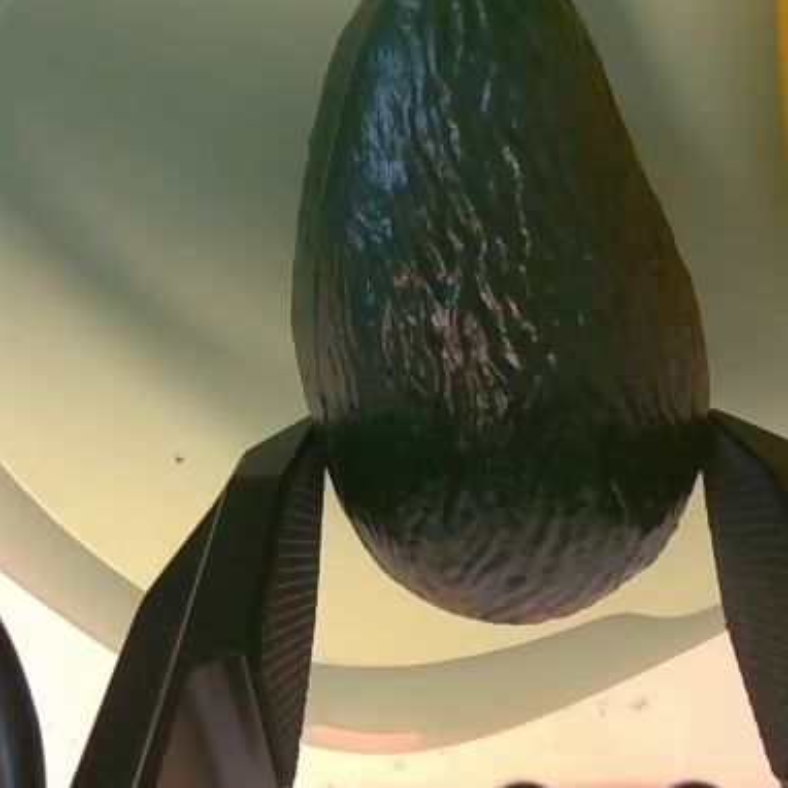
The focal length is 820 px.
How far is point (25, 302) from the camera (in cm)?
14.6
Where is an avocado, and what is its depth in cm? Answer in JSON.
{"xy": [504, 359], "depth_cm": 9.6}
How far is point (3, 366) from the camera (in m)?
0.152
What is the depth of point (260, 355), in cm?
15.6
